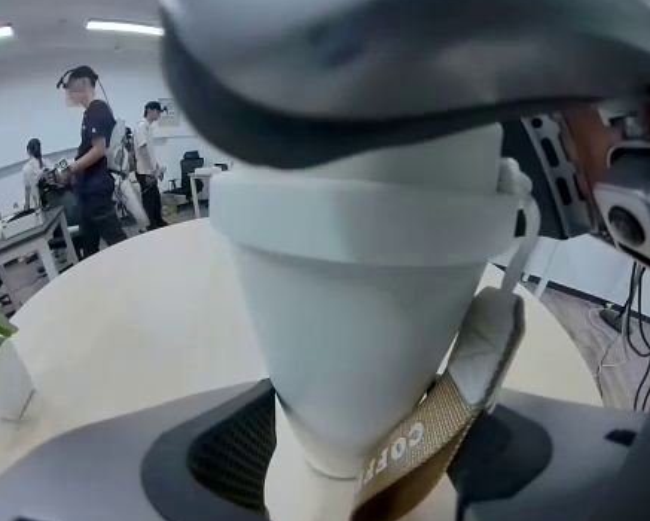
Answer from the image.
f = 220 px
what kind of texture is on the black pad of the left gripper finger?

a fine mesh-like grid

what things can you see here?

a white tapered container with a tan strap, a round table, gripper fingers, a white pot, some people, an office chair, another table and some cables.

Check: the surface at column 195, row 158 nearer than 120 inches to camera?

Nope

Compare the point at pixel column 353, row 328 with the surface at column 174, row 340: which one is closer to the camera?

The point at pixel column 353, row 328

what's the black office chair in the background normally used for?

sitting on

